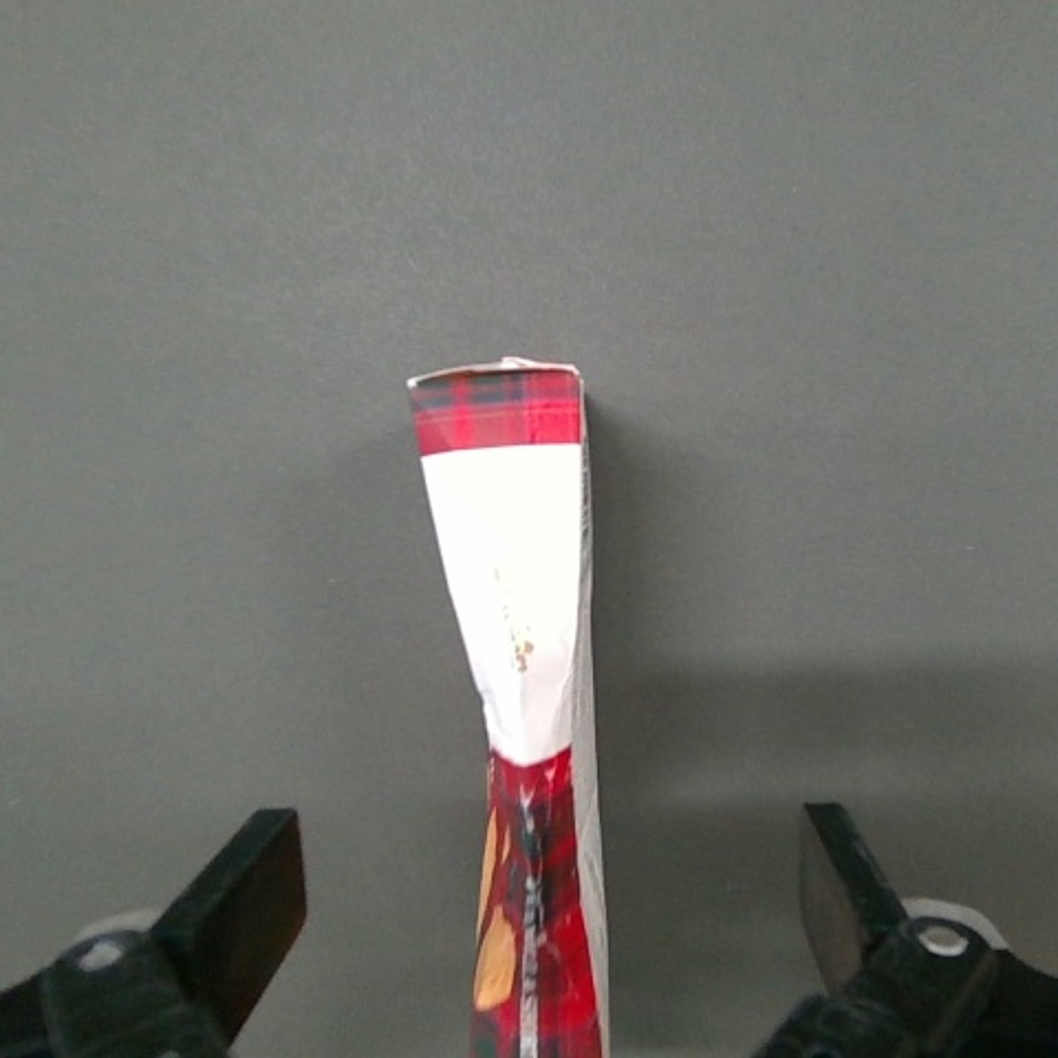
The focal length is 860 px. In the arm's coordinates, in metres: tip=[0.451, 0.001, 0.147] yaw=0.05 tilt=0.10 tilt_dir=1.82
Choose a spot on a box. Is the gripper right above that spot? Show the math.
Box: pixel (525, 662)
Going straight down, the gripper lands at: (559, 752)
Offset right in the picture ≈ -0.007 m
Offset up in the picture ≈ 0.023 m
Picture right, in the arm's axes = (cos(yaw), sin(yaw)) = (cos(0.05), sin(0.05)) = (0.999, 0.050)
Picture up, in the arm's axes = (-sin(yaw), cos(yaw)) = (-0.050, 0.999)
Move = offset right * picture right + offset up * picture up = -0.007 * (0.999, 0.050) + 0.023 * (-0.050, 0.999) = (-0.008, 0.023) m
Target = tip + move = (0.451, 0.001) + (-0.008, 0.023) = (0.443, 0.024) m
Length of the move = sqrt((-0.008)^2 + 0.023^2) = 0.024 m
Lined up (within 0.02 m)? 0.024 >= 0.02, so no
